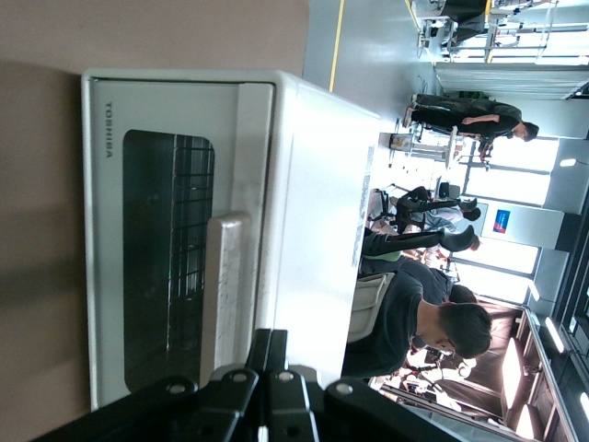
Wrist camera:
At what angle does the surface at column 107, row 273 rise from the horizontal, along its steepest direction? 56°
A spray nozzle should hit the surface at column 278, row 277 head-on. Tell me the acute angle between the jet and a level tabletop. 87°
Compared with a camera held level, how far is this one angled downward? 26°
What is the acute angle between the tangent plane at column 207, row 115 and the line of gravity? 3°
